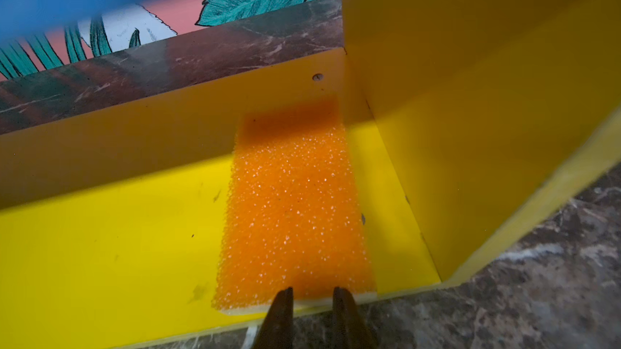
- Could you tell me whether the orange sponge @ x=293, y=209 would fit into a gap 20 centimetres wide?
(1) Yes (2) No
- 1
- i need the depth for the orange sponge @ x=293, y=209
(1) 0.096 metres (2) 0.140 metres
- 2
